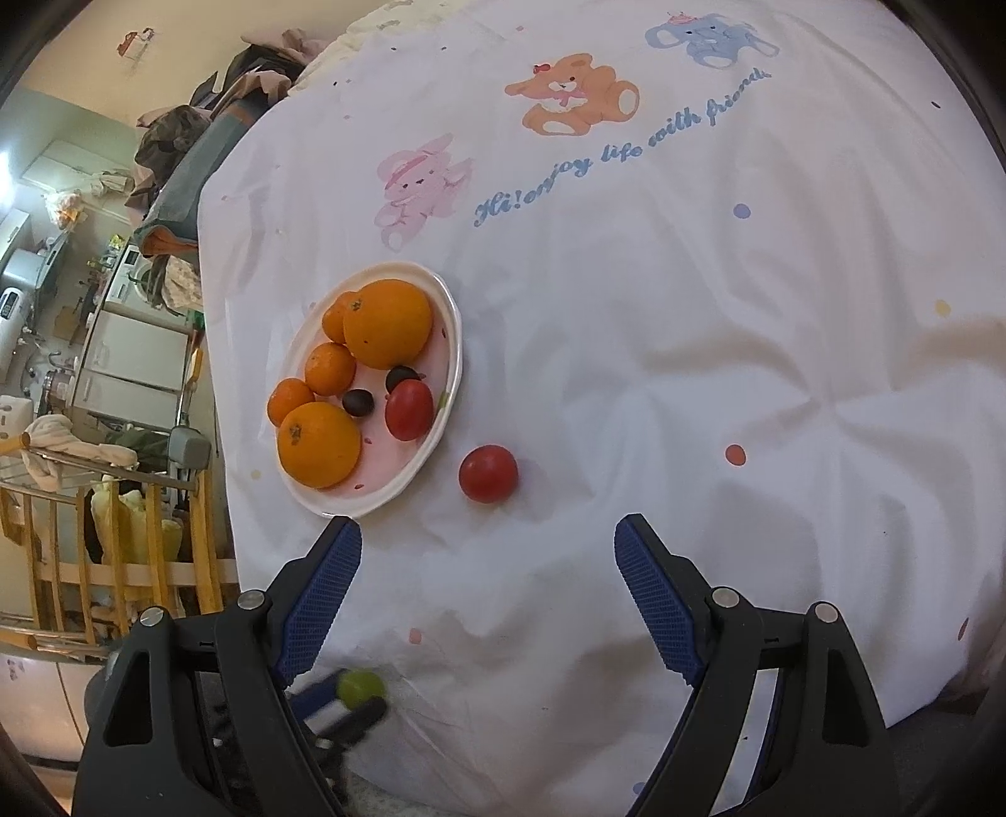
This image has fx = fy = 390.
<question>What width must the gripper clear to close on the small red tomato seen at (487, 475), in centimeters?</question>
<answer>roughly 3 cm</answer>
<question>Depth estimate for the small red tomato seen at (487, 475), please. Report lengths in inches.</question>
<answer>roughly 8 in</answer>
